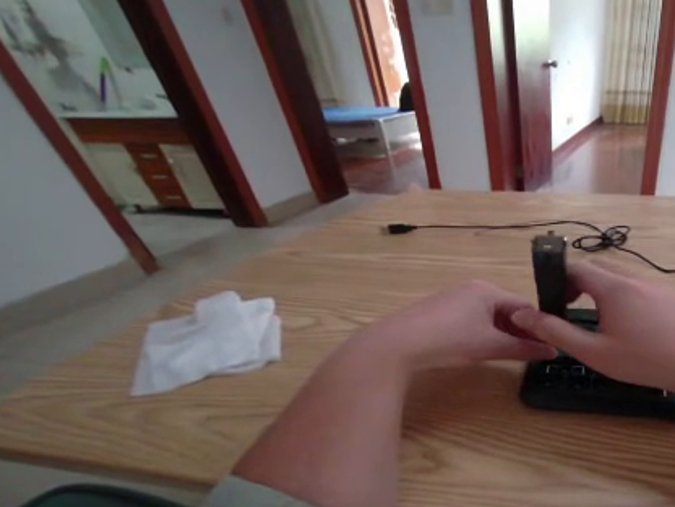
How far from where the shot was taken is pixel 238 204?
3279 millimetres

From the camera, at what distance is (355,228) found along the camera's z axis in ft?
2.63

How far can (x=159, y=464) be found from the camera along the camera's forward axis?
0.37 meters

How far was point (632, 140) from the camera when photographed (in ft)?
16.95

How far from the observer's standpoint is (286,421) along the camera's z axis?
0.28 m

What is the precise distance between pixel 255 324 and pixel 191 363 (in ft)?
0.22

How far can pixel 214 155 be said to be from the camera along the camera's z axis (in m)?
3.07

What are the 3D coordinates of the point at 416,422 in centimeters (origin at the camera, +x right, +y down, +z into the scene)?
(4.7, 14.9, 32.8)

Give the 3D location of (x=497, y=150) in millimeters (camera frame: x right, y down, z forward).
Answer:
(834, -734, 2719)

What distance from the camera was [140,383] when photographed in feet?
1.54

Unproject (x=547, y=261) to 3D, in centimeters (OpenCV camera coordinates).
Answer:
(10.7, 0.2, 25.3)

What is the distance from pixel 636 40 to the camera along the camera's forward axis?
205.02 inches

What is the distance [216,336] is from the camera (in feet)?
1.69
